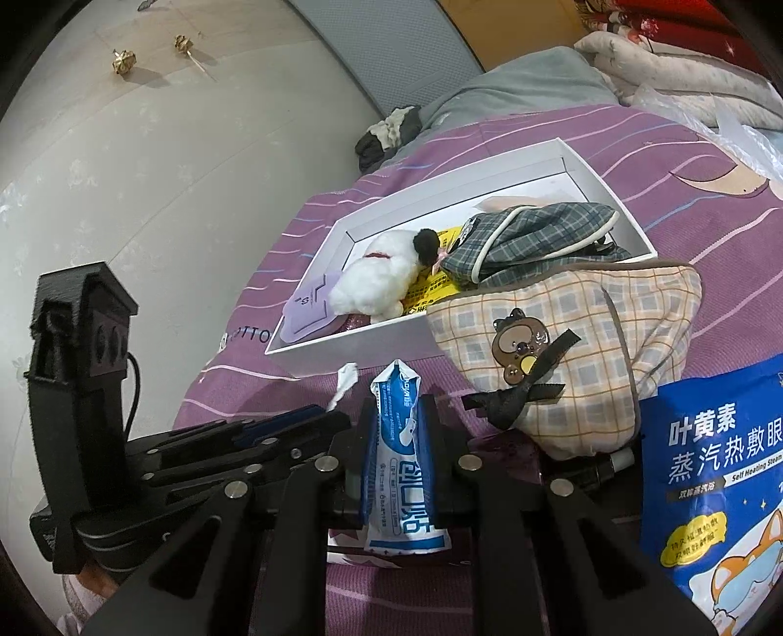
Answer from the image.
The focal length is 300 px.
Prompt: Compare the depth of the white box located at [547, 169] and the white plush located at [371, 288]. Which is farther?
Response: the white box

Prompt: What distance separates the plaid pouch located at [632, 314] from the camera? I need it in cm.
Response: 8.2cm

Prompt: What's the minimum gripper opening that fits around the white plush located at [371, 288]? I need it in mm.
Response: 40mm

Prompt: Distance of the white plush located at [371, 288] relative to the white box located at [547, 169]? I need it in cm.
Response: 21.4cm

